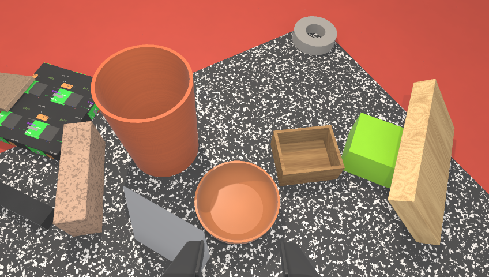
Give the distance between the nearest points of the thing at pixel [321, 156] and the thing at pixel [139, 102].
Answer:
9.6 cm
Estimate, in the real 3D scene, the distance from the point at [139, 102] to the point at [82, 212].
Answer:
14.4 cm
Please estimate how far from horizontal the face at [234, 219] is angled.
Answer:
0°
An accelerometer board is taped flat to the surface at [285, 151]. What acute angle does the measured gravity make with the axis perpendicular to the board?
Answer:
0°
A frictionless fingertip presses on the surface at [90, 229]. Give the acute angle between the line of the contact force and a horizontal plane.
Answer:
0°
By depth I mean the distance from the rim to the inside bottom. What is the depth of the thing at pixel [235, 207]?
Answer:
3.0 cm
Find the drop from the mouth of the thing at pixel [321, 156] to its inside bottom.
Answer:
3.1 cm
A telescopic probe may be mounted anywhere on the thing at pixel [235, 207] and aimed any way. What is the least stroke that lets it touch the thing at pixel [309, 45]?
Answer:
23.6 cm
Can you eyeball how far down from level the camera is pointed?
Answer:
60°
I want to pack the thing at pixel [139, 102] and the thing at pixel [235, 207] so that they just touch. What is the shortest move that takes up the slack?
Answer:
3.5 cm
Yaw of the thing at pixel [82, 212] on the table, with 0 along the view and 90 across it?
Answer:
14°
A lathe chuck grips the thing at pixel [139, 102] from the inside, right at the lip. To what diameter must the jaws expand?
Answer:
9.1 cm
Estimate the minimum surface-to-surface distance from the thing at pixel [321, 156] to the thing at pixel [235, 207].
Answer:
1.5 cm
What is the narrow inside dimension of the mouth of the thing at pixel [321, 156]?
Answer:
5.4 cm
